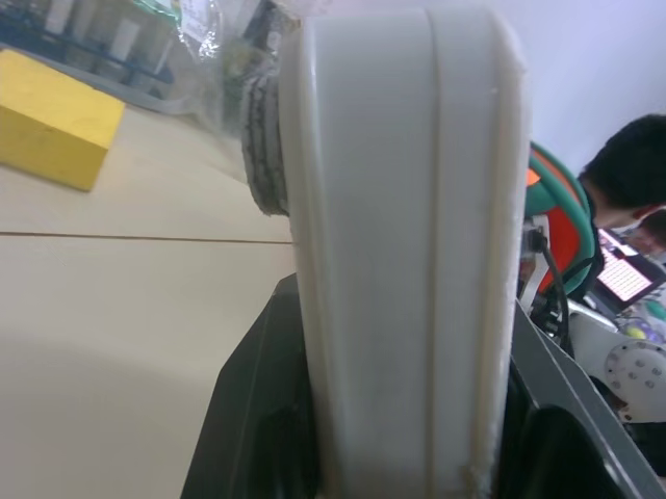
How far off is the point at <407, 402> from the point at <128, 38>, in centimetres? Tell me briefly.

distance from the point at <128, 38> to the point at <407, 402> is roughly 56 cm

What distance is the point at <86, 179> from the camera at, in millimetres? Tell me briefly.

Along the camera's viewing axis, the point at <86, 179> is 314 mm out.

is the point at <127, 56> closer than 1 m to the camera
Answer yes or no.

yes

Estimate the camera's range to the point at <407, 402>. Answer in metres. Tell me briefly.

Relative to the camera, the point at <407, 402> sits at a depth of 0.06 m.

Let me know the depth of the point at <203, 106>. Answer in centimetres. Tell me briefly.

Along the camera's viewing axis, the point at <203, 106> is 54 cm out.

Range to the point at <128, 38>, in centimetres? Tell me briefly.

The camera sees the point at <128, 38> at a depth of 48 cm.

